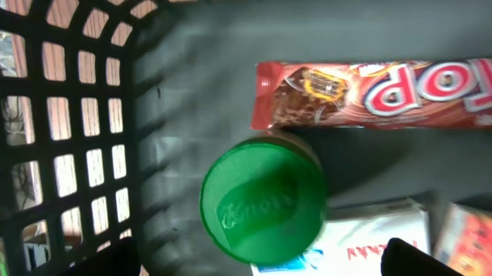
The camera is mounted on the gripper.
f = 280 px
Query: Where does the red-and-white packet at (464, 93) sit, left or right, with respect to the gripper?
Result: right
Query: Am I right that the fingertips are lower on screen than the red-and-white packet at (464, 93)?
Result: yes
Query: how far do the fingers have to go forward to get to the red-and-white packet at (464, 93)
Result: around 102 millimetres
